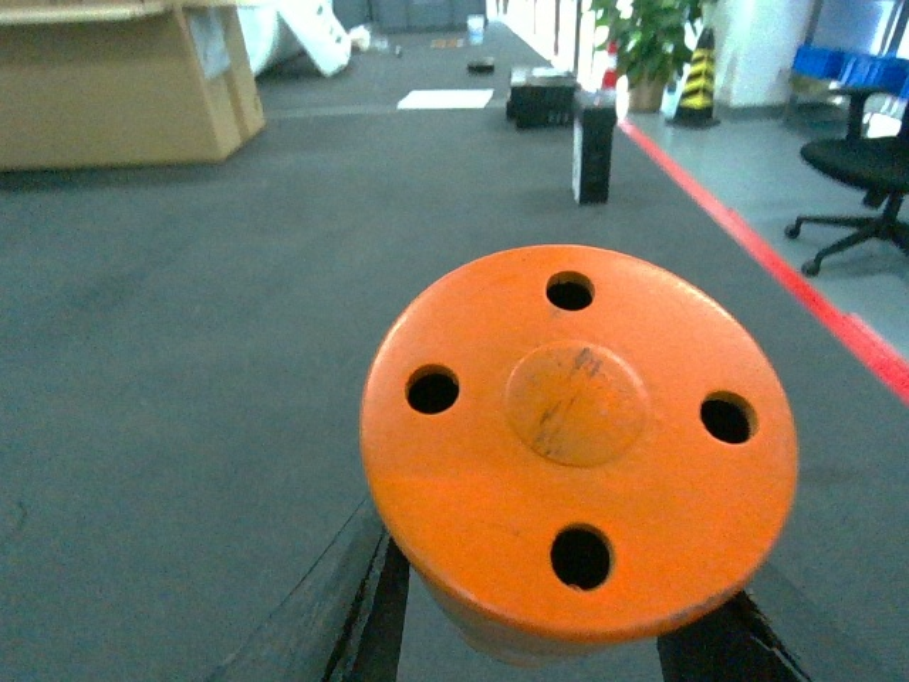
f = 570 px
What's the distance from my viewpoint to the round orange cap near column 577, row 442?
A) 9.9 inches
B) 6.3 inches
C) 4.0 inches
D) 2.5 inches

D) 2.5 inches

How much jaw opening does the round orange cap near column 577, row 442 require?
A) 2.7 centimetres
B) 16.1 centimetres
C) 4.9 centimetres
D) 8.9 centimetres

C) 4.9 centimetres

